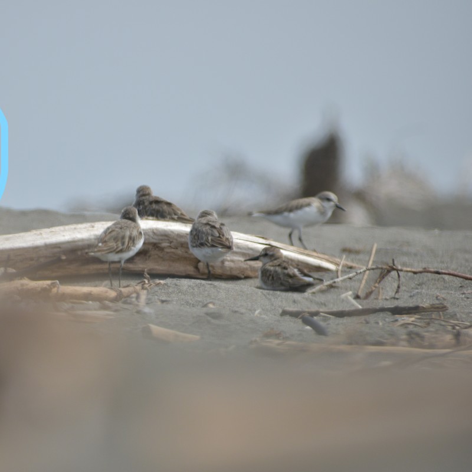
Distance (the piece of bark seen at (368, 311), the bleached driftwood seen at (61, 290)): 45 cm.
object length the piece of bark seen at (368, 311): 24 cm.
